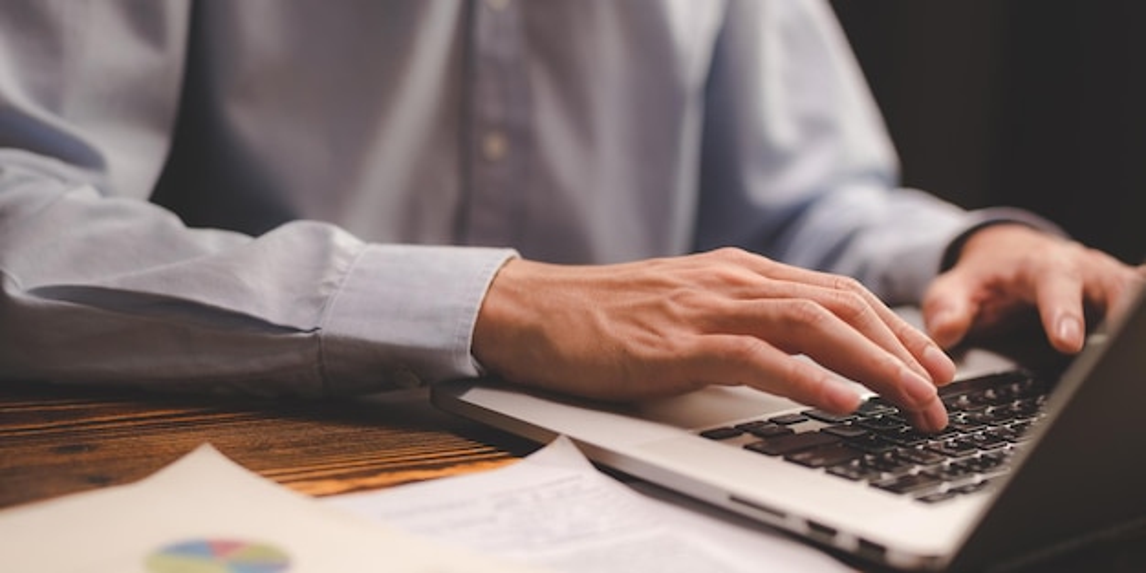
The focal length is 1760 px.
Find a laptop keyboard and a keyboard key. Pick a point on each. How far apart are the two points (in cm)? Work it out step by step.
Laptop keyboard: pixel (901, 443), depth ≈ 60.6 cm
Keyboard key: pixel (791, 443), depth ≈ 60.4 cm
Gap across the image ≈ 3.8 cm
Depth gap = 60.6 - 60.4 = 0.2 cm
Distance = sqrt(gap across the image^2 + depth gap^2) = sqrt(3.8^2 + 0.2^2) = 3.8 cm
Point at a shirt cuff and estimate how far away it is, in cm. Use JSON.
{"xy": [405, 317], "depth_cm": 69.8}
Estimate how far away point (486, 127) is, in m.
0.95
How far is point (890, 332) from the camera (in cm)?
65.3
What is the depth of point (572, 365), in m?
0.66
